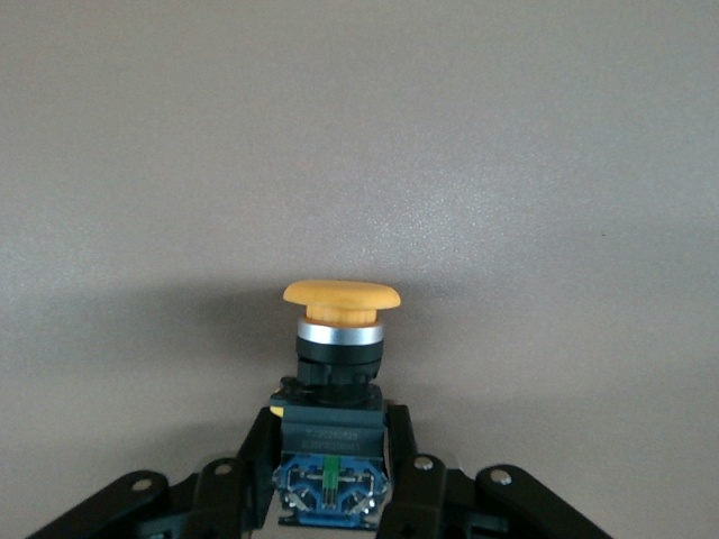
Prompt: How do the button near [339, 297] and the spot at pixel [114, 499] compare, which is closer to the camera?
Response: spot at pixel [114, 499]

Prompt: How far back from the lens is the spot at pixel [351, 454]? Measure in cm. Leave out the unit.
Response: 13.9

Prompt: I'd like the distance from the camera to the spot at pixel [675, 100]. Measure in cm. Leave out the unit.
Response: 16.6

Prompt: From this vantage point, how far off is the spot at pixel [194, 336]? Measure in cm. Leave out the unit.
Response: 16.4

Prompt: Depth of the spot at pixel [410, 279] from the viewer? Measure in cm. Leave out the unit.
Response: 16.5

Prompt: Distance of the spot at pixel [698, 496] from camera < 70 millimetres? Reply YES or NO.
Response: NO.

